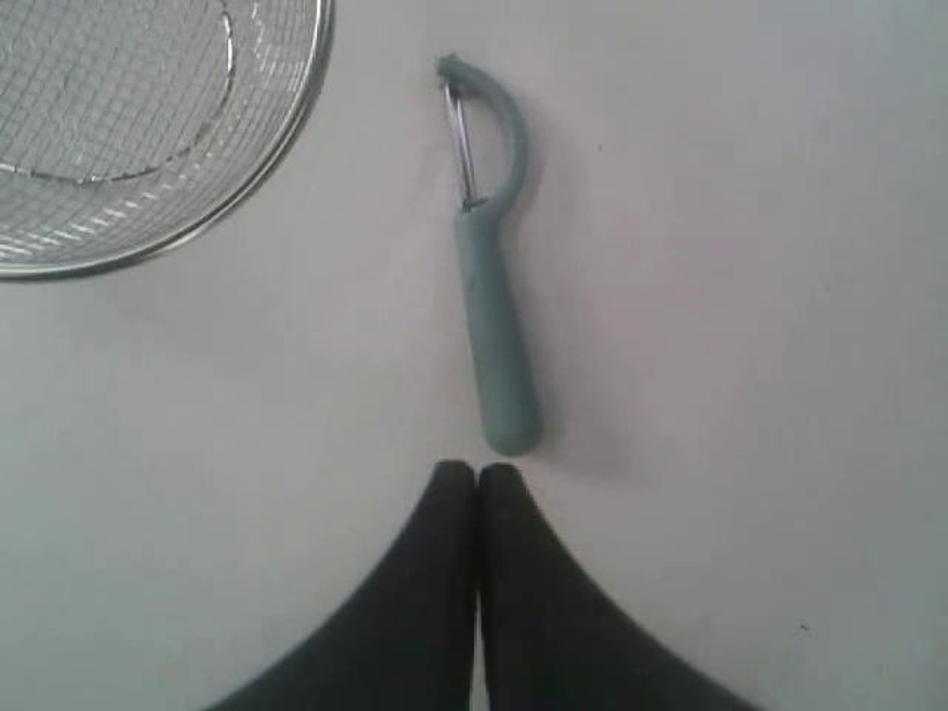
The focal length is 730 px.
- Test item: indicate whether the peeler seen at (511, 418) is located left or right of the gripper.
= right
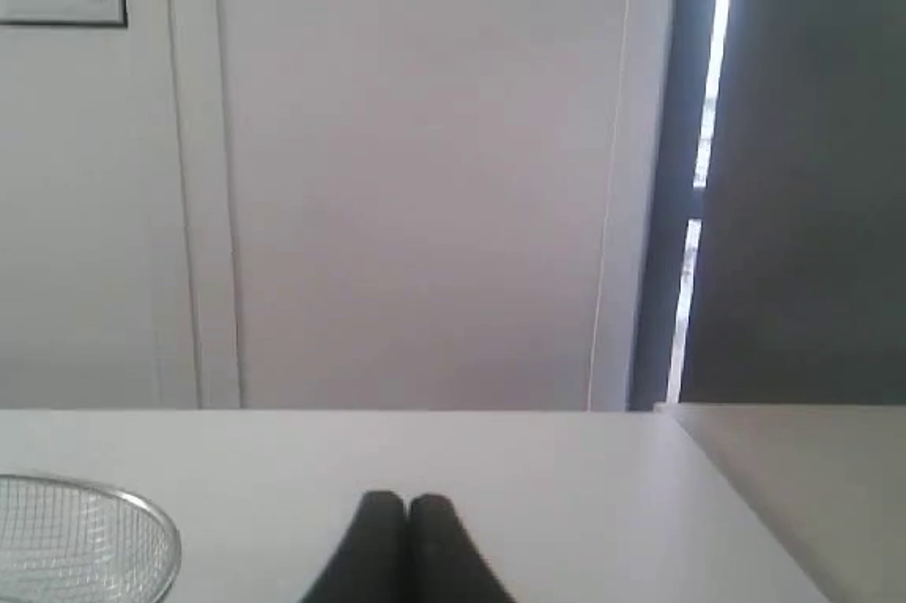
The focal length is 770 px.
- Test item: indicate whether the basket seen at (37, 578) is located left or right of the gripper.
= left
